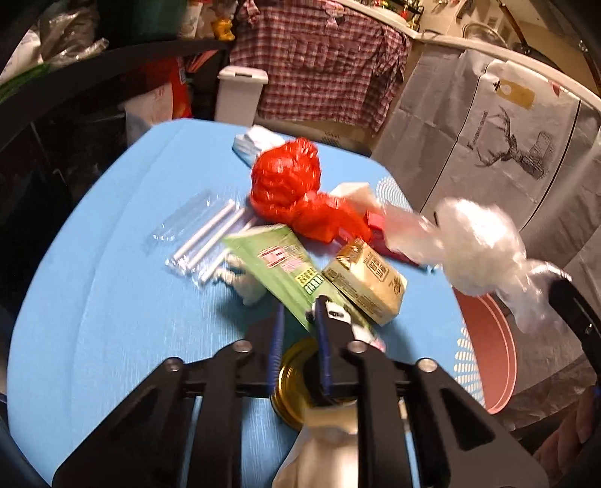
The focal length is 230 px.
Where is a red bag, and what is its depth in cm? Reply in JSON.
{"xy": [286, 173], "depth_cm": 19.9}
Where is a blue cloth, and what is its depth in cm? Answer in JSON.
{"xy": [111, 336], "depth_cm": 11.2}
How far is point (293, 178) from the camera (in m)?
0.201
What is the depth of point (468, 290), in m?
0.106
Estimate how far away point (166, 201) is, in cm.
20.8
